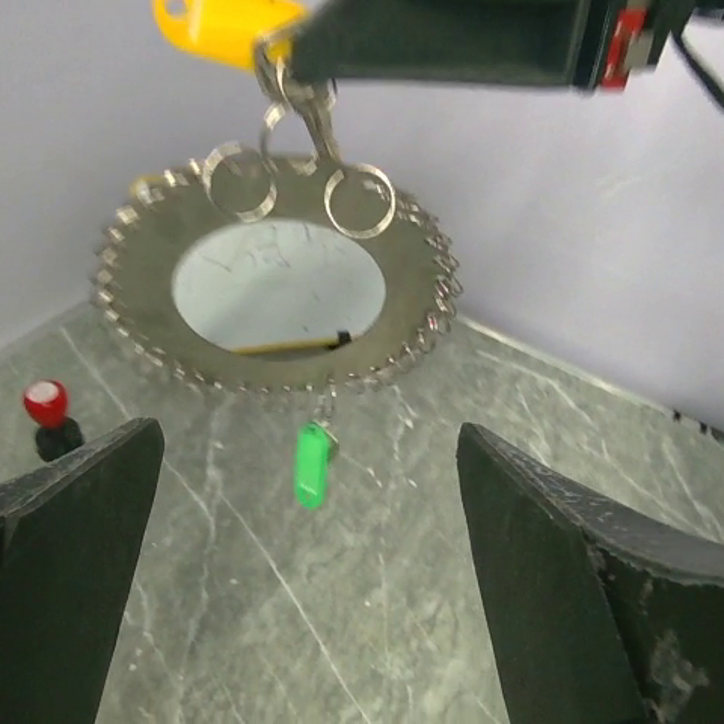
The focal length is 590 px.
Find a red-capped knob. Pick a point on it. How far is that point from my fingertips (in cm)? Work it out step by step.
Where the fingertips would meet: pixel (336, 440), depth ≈ 14.9 cm
Red-capped knob: pixel (47, 398), depth ≈ 49.6 cm
Forward = object depth - fingertip depth = 49.6 - 14.9 = 34.7 cm
Right of the fingertips ≈ -24.1 cm
Down from the fingertips ≈ 0.9 cm
Total distance = √(forward² + right² + down²) = √(34.7² + (-24.1)² + 0.9²) = 42.3 cm
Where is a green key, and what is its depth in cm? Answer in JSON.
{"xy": [314, 444], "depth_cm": 31.5}
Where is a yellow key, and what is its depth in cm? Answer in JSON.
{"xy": [220, 30], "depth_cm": 17.0}
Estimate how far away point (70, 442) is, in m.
0.54
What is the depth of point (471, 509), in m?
0.14
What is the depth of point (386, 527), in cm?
52.3
